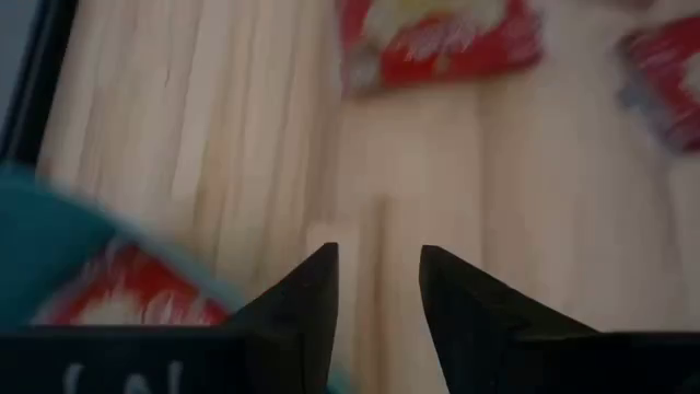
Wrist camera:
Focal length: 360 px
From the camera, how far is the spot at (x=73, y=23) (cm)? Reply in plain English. The range from the camera to the spot at (x=73, y=23) is 34.4 centimeters.
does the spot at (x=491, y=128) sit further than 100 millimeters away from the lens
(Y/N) Y.
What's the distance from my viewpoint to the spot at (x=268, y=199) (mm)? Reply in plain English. The spot at (x=268, y=199) has a depth from the camera of 286 millimeters.
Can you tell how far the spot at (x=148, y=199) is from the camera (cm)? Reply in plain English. The distance from the camera to the spot at (x=148, y=199) is 29.4 centimeters.
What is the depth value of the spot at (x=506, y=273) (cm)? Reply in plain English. Along the camera's viewing axis, the spot at (x=506, y=273) is 25.9 centimeters out.
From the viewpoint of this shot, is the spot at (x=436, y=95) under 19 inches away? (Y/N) Y.
